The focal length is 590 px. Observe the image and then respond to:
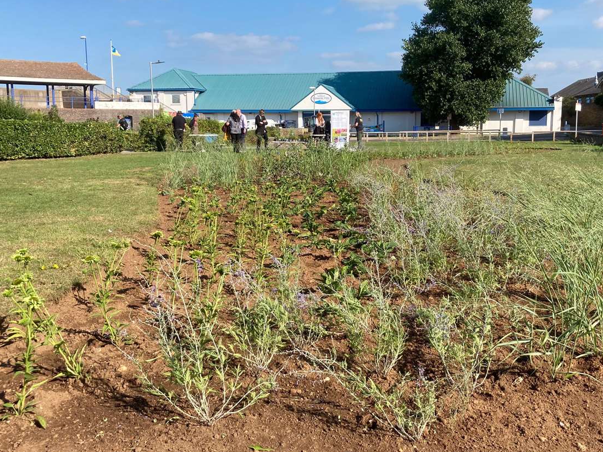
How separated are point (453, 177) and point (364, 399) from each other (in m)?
5.43

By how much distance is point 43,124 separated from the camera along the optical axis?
743 inches

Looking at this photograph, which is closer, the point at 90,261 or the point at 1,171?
the point at 90,261

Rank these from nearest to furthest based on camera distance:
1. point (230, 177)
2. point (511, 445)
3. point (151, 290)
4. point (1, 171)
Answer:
1. point (511, 445)
2. point (151, 290)
3. point (230, 177)
4. point (1, 171)

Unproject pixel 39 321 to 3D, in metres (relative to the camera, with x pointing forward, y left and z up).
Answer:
(3.54, 1.55, -0.56)

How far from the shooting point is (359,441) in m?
2.54

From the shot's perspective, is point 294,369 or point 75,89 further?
point 75,89

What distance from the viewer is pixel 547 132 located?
45004 mm

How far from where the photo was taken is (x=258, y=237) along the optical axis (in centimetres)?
549

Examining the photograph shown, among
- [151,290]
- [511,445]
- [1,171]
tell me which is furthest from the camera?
[1,171]

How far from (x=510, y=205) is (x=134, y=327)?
2868 millimetres

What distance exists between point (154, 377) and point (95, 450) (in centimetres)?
61

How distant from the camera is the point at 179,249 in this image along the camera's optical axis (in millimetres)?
5503

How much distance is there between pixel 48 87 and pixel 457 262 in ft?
138

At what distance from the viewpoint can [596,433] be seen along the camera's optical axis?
2541mm

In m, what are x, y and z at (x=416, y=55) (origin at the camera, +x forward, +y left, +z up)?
(39.92, -7.92, 11.75)

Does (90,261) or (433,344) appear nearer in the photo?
(433,344)

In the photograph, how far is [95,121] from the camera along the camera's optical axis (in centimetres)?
2248

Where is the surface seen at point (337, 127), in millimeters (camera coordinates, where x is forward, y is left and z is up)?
(18938, -1166, 3198)

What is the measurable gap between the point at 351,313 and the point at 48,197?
6931mm

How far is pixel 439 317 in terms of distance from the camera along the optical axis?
2.93 m

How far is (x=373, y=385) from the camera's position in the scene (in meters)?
2.56

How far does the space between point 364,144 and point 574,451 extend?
57.4ft
